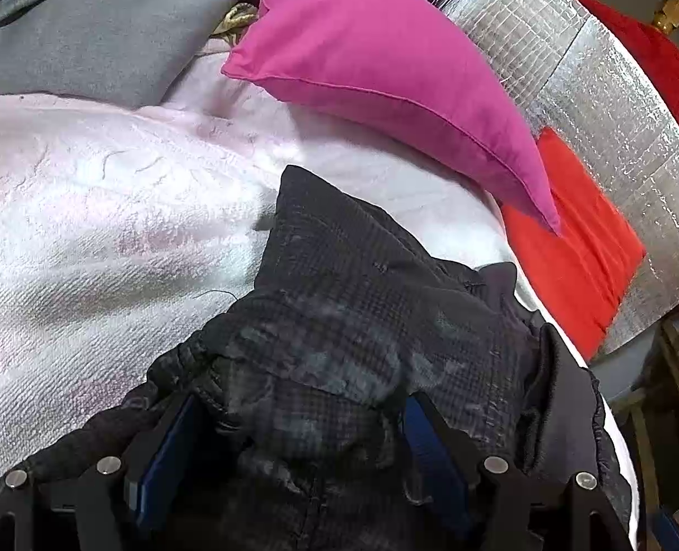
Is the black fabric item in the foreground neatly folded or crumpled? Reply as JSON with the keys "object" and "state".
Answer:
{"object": "black fabric item", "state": "crumpled"}
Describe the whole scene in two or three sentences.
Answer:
A crumpled black quilted item, which looks like a jacket, lies on a pale, pinkish-white blanket. Behind it are a magenta pillow, an orange-red cushion, a grey fabric item and a shiny silver quilted surface. Two gripper assemblies with dark blue pads reach in from the bottom edge.
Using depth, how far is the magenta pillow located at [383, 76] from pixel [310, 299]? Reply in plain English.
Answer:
Somewhere around 189 millimeters.
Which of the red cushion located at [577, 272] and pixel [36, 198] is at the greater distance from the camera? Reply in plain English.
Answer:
I think the red cushion located at [577, 272].
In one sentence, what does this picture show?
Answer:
It shows a black gripper over a dark, rumpled piece of clothing or fabric on a light blanket, with colourful cushions nearby.
